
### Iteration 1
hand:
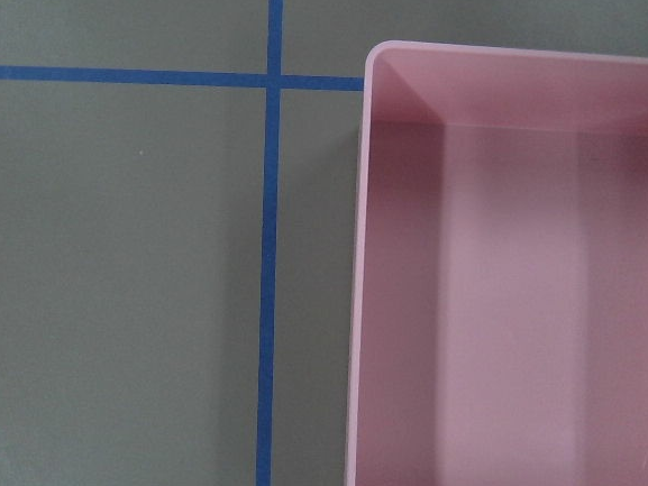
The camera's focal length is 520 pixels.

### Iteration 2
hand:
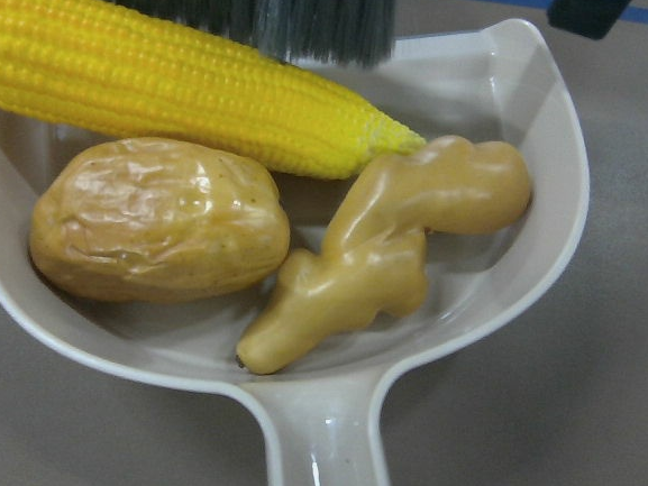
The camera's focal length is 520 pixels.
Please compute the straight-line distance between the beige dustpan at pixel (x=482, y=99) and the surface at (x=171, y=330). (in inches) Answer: 7.0
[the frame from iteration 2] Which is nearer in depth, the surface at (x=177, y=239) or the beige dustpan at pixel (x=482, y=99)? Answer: surface at (x=177, y=239)
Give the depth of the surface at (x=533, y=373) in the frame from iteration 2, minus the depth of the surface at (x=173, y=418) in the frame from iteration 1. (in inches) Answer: -5.7
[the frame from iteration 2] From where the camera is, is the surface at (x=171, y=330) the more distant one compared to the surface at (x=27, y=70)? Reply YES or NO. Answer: YES.
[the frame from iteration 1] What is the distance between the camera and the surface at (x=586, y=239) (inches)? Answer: 14.9
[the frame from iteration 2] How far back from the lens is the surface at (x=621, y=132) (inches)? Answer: 9.9
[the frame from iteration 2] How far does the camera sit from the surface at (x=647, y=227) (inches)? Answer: 9.2
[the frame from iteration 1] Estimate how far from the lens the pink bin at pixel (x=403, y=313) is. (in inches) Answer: 14.5
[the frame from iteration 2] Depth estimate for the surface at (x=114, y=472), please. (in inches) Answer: 7.5
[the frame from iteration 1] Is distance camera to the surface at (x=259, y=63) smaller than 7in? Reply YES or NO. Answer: NO.
